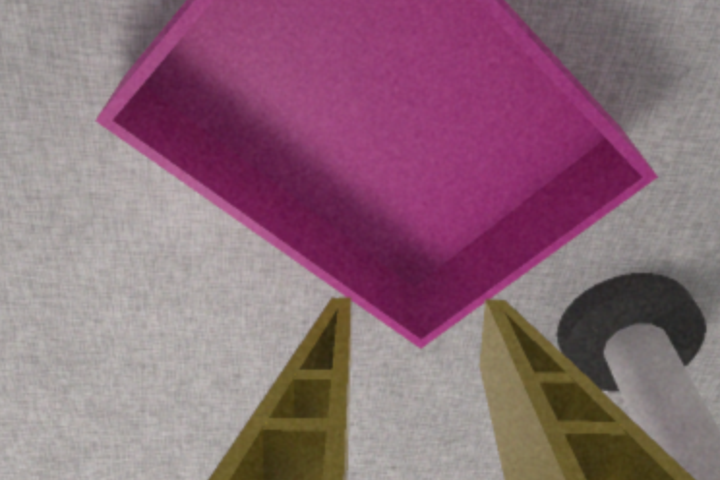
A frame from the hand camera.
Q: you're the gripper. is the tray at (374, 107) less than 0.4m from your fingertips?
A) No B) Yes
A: B
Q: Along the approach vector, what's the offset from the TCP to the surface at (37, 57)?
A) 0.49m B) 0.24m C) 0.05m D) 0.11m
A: B
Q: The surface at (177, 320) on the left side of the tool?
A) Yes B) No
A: A
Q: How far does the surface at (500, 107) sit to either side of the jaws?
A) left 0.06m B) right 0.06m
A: B
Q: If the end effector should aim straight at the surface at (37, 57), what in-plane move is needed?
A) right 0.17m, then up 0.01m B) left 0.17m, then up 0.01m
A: B
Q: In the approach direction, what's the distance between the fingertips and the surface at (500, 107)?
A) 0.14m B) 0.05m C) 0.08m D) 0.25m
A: D
